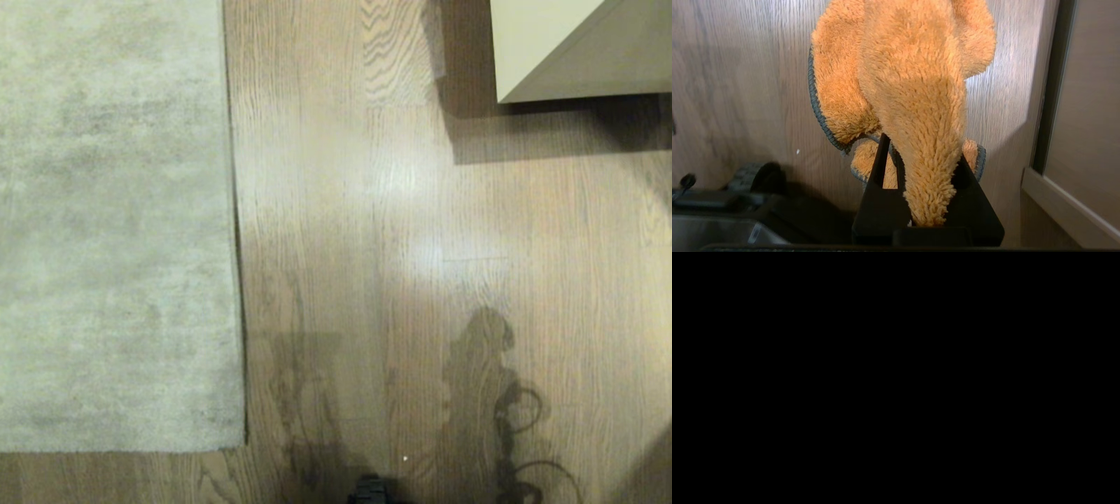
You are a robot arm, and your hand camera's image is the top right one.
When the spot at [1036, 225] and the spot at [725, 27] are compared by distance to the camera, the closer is the spot at [725, 27].
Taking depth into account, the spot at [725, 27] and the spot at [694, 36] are 77 mm apart.
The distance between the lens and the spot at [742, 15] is 493 mm.
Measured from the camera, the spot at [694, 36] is 506 mm away.
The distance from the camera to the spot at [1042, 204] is 481 mm.
